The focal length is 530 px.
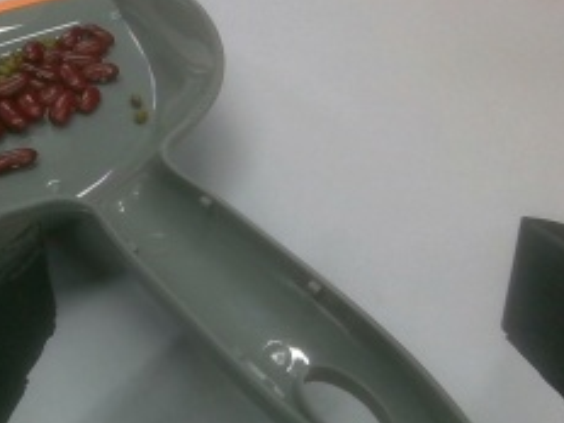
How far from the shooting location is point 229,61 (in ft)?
0.761

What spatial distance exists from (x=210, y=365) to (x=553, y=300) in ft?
0.276

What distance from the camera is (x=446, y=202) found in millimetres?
197

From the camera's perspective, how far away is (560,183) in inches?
8.56

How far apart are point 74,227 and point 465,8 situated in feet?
0.847

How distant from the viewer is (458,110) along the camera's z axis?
23.8 centimetres

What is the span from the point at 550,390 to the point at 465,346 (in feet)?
0.079

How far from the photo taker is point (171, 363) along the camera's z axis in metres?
0.135

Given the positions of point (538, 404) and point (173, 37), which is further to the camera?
point (173, 37)

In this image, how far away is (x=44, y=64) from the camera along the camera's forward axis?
7.89 inches

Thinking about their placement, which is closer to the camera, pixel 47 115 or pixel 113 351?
pixel 113 351

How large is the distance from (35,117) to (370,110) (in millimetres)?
134

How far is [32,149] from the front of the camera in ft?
0.556

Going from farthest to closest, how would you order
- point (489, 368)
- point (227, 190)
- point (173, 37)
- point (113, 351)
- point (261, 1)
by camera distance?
1. point (261, 1)
2. point (173, 37)
3. point (227, 190)
4. point (489, 368)
5. point (113, 351)

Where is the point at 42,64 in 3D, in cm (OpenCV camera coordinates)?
(-9.6, -5.9, 20.0)

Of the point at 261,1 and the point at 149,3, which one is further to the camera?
the point at 261,1

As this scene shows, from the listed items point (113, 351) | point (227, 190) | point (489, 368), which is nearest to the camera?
point (113, 351)

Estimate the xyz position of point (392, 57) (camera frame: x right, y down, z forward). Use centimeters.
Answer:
(5.2, -7.4, 26.0)

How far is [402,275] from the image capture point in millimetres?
170

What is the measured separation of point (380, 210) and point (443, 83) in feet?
0.313

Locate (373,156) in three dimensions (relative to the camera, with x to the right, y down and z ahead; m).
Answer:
(0.034, -0.021, 0.207)

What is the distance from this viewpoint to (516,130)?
237 millimetres

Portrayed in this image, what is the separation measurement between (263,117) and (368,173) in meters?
0.047
